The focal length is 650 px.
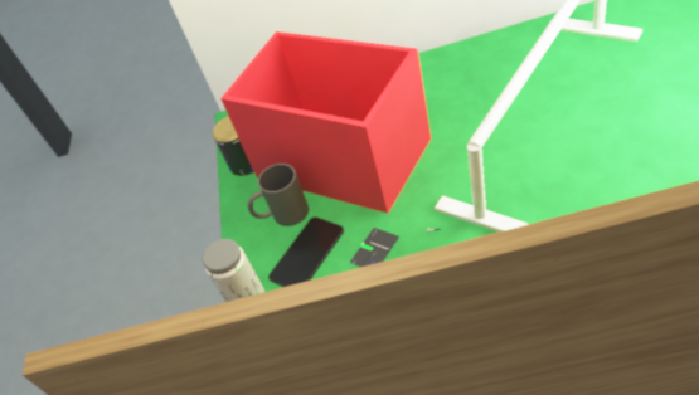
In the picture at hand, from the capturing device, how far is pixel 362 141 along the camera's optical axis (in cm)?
107.0

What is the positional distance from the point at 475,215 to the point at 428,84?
39.0cm

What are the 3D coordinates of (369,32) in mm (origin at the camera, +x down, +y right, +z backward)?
(-393, 46, -1555)

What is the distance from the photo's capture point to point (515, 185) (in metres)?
1.182

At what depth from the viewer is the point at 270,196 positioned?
1.166 metres

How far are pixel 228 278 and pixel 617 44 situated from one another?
0.919 metres

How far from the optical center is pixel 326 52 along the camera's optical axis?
1235 mm

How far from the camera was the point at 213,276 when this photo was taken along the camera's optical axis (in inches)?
40.57

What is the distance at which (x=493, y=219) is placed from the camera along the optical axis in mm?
1129

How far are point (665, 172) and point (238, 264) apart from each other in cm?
72.8

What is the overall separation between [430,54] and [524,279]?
1.026 meters

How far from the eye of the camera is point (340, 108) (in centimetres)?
134.5

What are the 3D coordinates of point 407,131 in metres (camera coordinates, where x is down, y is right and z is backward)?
(-0.119, 0.104, -1.188)

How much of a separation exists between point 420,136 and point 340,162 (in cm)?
18.8

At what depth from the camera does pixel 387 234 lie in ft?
3.828

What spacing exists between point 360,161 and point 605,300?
0.601 meters

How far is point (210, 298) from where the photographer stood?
2132mm

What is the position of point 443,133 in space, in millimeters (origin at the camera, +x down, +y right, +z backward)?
(-125, 185, -1303)
